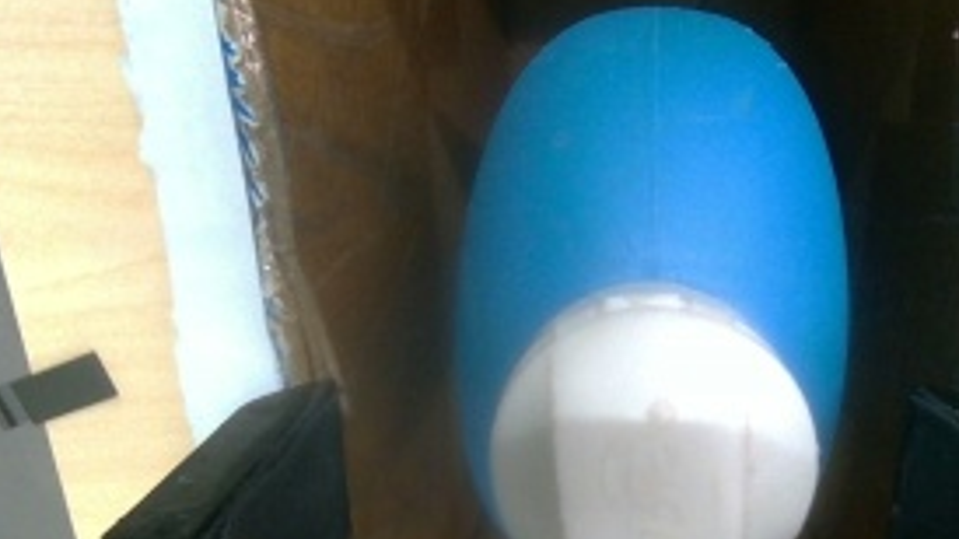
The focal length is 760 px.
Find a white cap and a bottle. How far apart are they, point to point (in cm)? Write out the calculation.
White cap: pixel (652, 435), depth ≈ 6.8 cm
Bottle: pixel (652, 302), depth ≈ 7.4 cm
Difference in the image plane ≈ 1.2 cm
Depth difference = 7.4 − 6.8 = 0.6 cm
Total distance = √(difference in the image plane² + depth difference²) = √(1.2² + 0.6²) = 1.3 cm
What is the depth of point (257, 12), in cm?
9.3
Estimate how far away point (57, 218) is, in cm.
30.0
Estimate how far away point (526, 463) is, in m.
0.074
